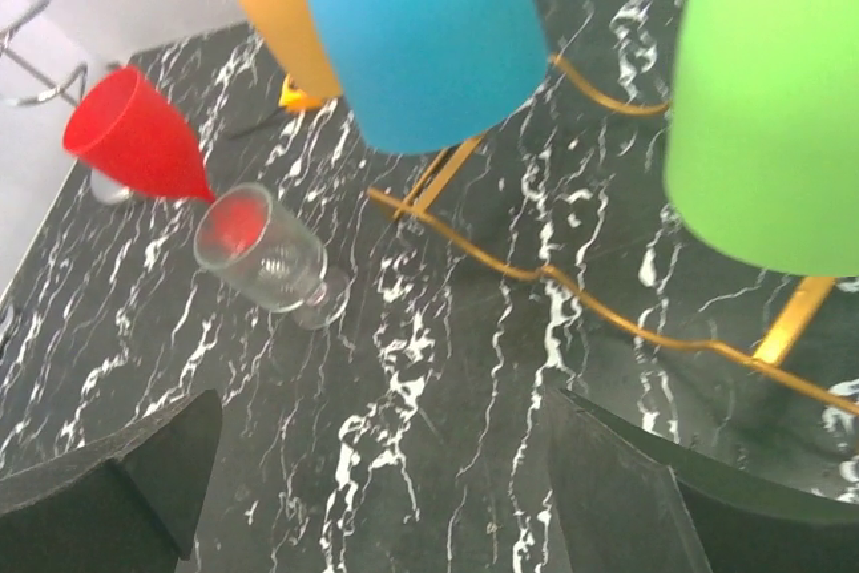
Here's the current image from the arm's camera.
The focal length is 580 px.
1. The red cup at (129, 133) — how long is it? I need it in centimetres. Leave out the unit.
11.3
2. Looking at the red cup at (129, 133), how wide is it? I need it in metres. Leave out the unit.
0.072
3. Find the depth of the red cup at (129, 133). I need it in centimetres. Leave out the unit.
42.7
